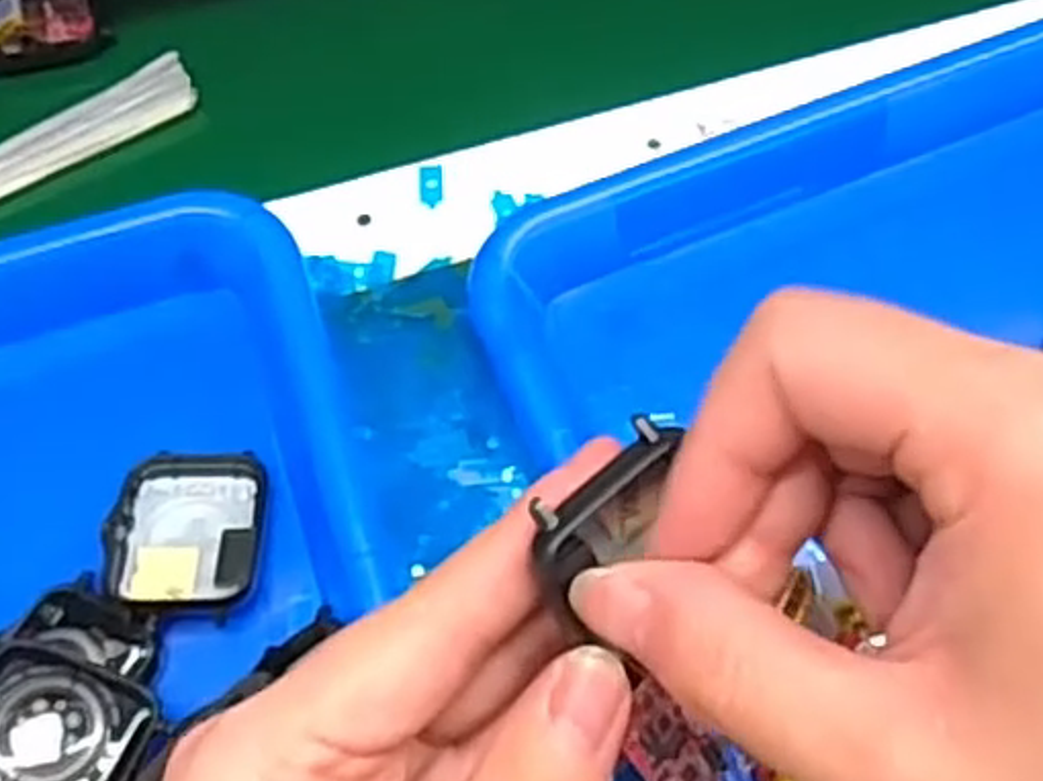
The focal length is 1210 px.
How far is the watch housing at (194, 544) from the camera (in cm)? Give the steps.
Endpoints: (103, 537), (262, 537)
Physical size ~ 4.2 cm
Size in the image = 262 - 103 = 159 px
Depth = focal length * physical size / size in the image = 1210 * 4.2 / 159 = 32.0 cm
